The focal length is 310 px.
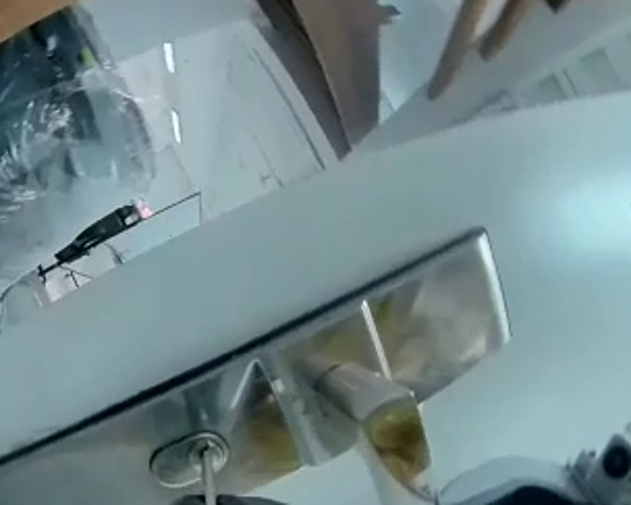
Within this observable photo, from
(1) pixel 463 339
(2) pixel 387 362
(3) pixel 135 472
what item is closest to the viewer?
(3) pixel 135 472

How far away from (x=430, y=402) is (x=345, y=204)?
11.7 cm

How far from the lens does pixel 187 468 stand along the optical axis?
10.9 centimetres

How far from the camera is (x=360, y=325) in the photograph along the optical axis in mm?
148

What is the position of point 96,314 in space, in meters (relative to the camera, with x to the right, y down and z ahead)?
(-0.093, 0.023, 0.112)

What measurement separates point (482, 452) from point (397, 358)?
11.0 centimetres

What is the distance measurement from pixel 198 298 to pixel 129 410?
0.06m

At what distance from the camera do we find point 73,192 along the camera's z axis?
602 millimetres

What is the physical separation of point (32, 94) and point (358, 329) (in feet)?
2.52

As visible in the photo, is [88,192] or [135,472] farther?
[88,192]

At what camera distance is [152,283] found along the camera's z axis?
12.3cm

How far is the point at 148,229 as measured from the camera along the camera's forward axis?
3.00m

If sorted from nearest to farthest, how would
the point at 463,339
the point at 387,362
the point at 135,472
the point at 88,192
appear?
the point at 135,472
the point at 387,362
the point at 463,339
the point at 88,192

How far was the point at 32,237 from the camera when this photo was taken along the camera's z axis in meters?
0.60

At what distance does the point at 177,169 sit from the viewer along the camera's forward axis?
336.2 cm

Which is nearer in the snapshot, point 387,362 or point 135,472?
point 135,472

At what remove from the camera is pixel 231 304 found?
0.14 meters

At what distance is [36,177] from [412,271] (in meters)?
0.75

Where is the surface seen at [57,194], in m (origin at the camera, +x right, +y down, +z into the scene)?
(-0.558, -0.174, 0.571)

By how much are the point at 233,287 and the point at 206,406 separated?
0.06 m

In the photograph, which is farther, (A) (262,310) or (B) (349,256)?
(B) (349,256)

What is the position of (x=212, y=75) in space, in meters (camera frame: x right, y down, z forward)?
(-0.837, -1.713, 2.863)

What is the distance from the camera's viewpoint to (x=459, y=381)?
0.597 feet
